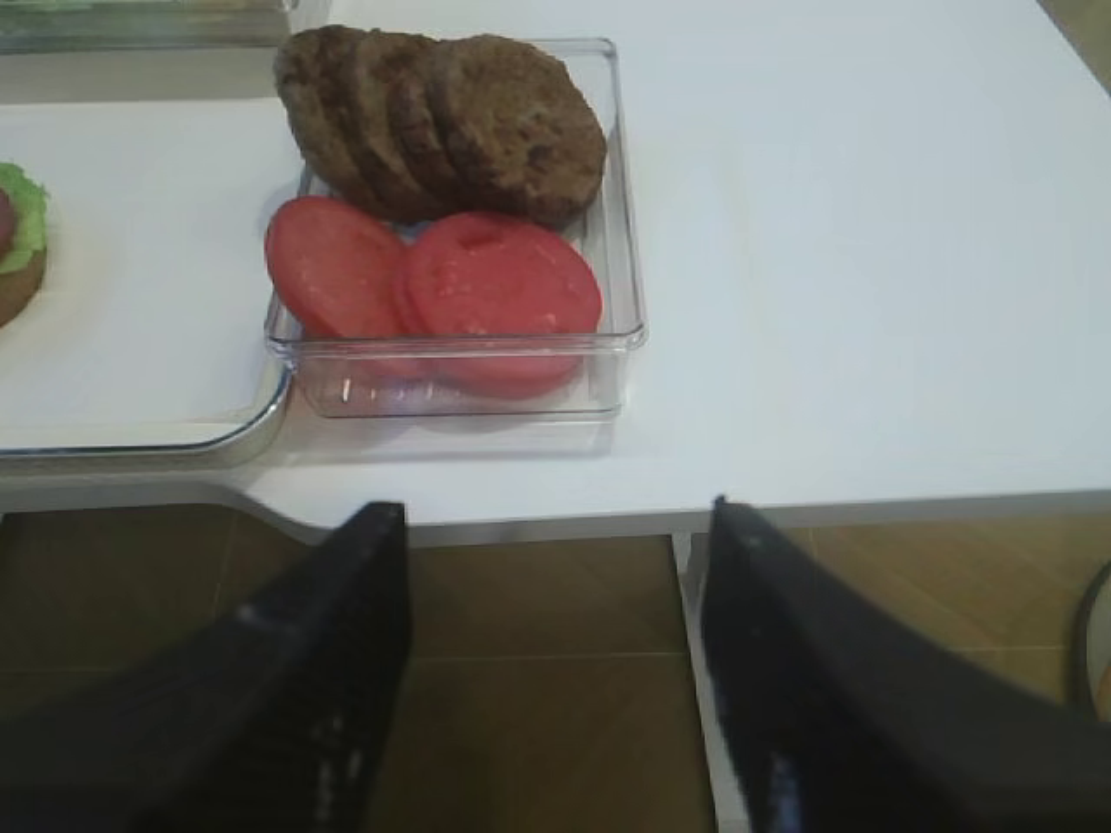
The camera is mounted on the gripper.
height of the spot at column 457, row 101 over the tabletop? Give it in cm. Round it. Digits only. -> 7
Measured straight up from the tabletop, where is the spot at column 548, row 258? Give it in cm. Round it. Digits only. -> 2
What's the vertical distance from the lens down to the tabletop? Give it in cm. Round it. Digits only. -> 27
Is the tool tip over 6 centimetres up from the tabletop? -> yep
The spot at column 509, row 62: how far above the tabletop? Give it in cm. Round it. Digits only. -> 6
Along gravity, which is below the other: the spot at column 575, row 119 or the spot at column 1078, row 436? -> spot at column 1078, row 436
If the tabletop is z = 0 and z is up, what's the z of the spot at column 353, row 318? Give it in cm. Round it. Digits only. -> 5
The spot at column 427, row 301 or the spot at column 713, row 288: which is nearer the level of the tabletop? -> spot at column 713, row 288
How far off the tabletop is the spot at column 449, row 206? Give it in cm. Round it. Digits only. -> 3
